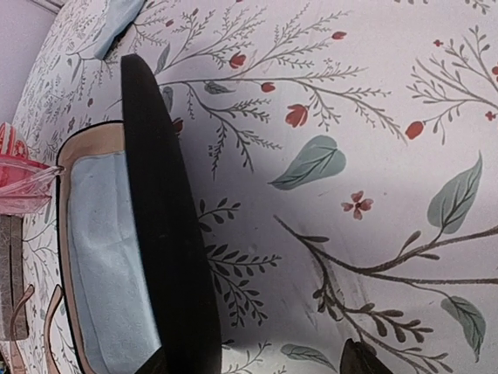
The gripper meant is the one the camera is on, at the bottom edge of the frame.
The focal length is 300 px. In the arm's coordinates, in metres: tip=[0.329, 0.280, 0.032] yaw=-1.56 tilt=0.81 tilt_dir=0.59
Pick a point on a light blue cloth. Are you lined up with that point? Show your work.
Light blue cloth: at (124, 12)
Where the gripper would land, going straight down: (289, 344)
Error right in the image ≈ -0.155 m
Error up in the image ≈ 0.279 m
Image right, in the arm's axes = (cos(yaw), sin(yaw)) = (cos(-1.56), sin(-1.56)) = (0.011, -1.000)
Image up, in the arm's axes = (-sin(yaw), cos(yaw)) = (1.000, 0.011)
Move = error right * image right + error up * image up = -0.155 * (0.011, -1.000) + 0.279 * (1.000, 0.011) = (0.277, 0.158) m
Target = tip + move = (0.329, 0.280) + (0.277, 0.158) = (0.606, 0.438) m
Distance to move = sqrt(0.277^2 + 0.158^2) = 0.319 m
Lined up (within 0.02 m)? 0.319 >= 0.02, so no
